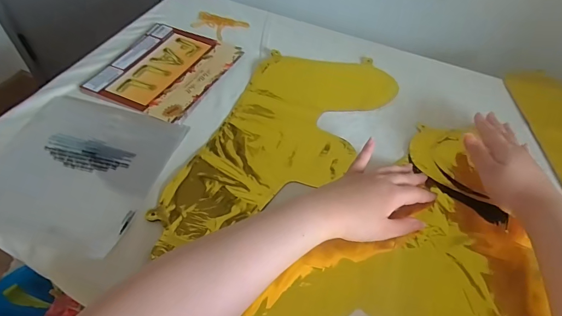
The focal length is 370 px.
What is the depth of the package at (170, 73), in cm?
57.0
